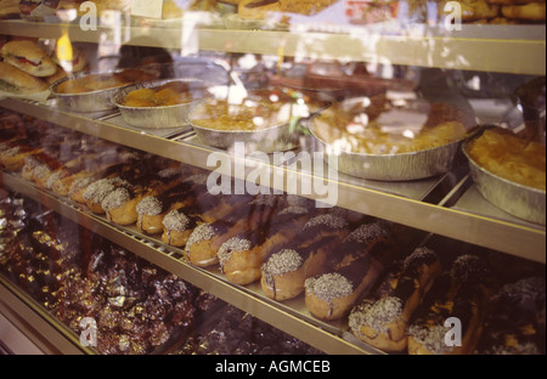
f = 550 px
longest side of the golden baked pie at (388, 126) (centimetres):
20.5
